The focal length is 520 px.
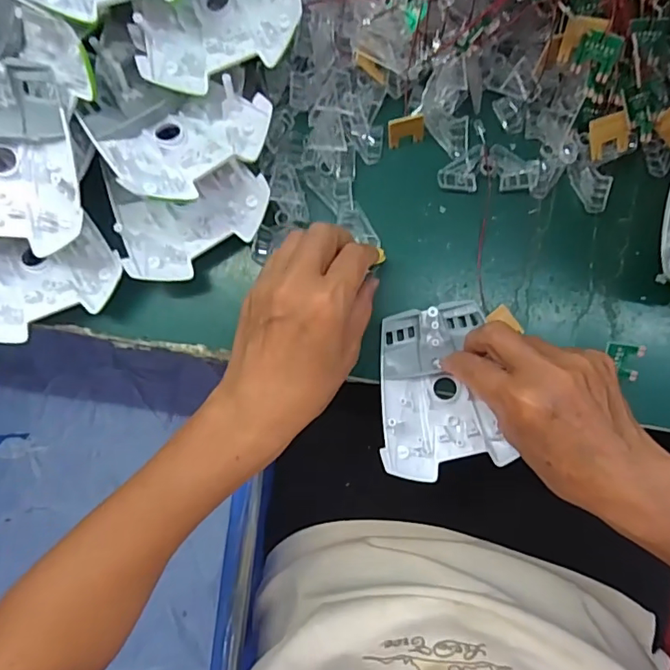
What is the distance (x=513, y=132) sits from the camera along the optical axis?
366 mm

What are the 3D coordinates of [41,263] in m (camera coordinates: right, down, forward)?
(-0.195, -0.047, 0.367)

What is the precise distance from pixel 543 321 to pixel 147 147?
0.284 metres

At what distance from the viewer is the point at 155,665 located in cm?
72.2

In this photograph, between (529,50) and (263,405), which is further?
(529,50)

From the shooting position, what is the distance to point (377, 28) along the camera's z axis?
33.6cm

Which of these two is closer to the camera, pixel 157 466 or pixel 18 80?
pixel 157 466

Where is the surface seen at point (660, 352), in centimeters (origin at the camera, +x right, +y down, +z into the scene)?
(22.9, 1.2, 34.6)

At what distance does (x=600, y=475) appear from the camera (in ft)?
0.860

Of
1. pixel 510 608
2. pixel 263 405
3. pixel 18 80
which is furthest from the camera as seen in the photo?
pixel 510 608

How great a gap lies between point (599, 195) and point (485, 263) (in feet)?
0.303

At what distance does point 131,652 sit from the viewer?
0.719 meters

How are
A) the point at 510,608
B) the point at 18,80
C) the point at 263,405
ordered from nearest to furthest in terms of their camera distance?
1. the point at 263,405
2. the point at 18,80
3. the point at 510,608

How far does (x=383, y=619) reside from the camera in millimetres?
361

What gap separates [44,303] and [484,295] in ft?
0.952

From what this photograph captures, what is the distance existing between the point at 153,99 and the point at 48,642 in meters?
0.323

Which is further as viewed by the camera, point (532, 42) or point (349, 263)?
point (532, 42)

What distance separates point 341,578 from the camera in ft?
1.362

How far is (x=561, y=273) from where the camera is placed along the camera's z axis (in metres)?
0.357

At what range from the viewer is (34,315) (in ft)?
1.138

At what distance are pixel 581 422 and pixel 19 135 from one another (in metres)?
0.368

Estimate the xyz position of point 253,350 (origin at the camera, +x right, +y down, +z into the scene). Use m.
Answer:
(-0.045, 0.009, 0.293)

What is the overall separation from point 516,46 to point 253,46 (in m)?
0.176
